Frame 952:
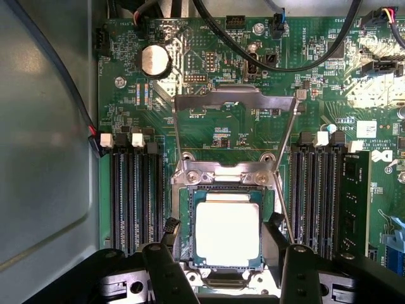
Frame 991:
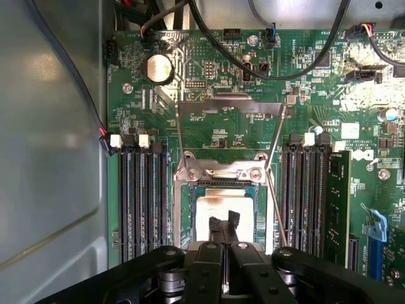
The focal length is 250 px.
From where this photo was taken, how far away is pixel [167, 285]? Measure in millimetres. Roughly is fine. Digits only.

93

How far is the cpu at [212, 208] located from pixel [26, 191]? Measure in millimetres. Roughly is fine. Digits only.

115

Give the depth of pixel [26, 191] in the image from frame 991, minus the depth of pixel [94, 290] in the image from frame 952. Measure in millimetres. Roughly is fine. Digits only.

33

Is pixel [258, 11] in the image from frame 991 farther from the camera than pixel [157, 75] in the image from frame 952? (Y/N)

Y

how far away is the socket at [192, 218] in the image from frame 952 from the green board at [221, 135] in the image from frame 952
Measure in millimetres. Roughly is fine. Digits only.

60

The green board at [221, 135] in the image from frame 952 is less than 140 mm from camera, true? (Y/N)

N

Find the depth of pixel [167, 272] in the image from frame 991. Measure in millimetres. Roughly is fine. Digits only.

93

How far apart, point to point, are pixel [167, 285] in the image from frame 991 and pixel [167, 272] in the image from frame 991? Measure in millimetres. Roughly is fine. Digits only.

5

